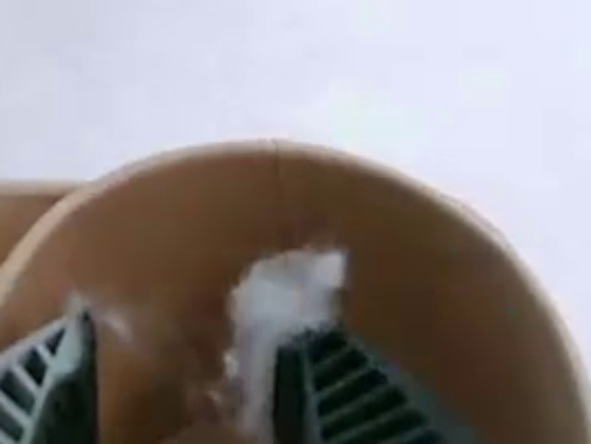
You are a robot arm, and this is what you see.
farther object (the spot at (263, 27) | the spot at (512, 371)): the spot at (263, 27)
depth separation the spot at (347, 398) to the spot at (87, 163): 213 millimetres
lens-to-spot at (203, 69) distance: 365 millimetres
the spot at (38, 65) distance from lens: 349 millimetres
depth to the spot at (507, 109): 388 millimetres
